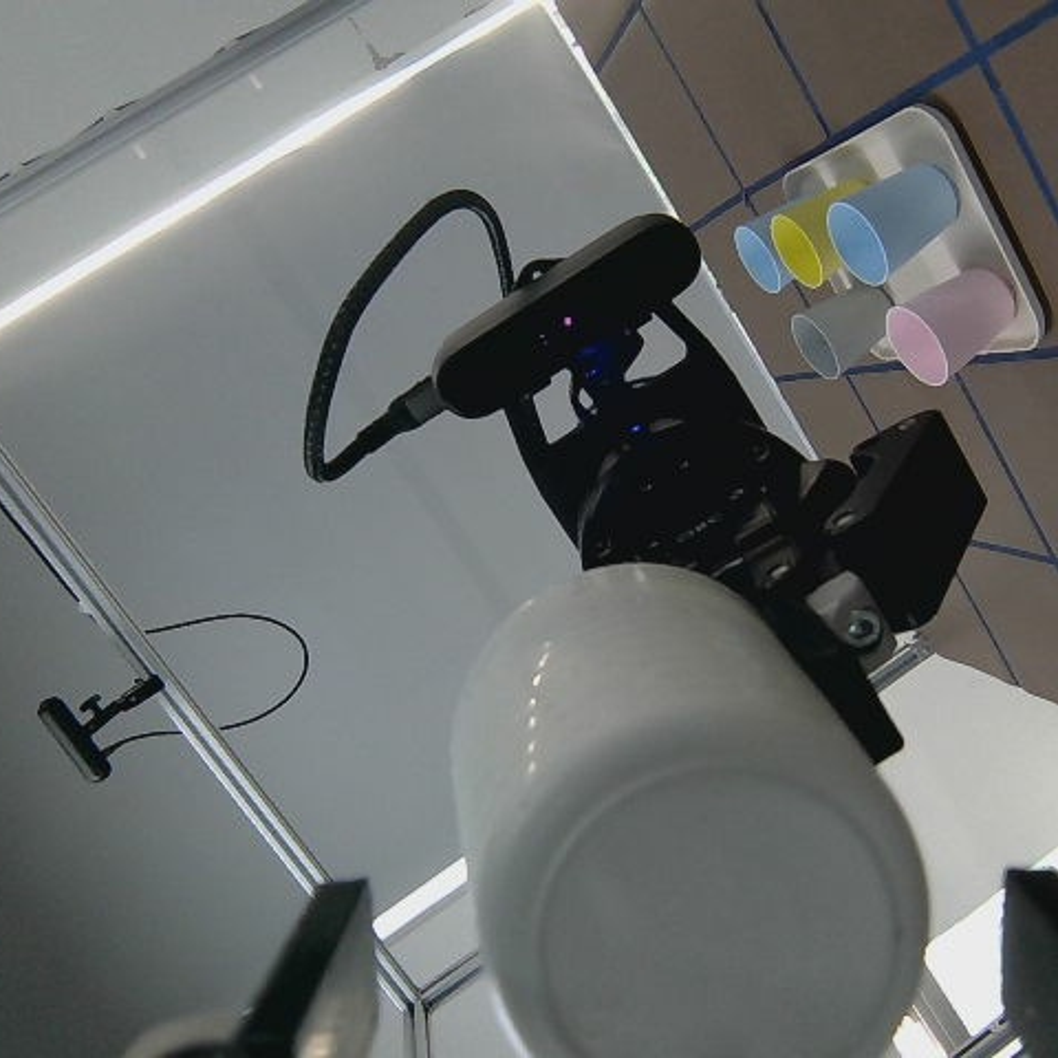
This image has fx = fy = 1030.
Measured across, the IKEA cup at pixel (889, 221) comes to 6.4 centimeters.
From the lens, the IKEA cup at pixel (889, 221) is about 81.3 centimeters away.
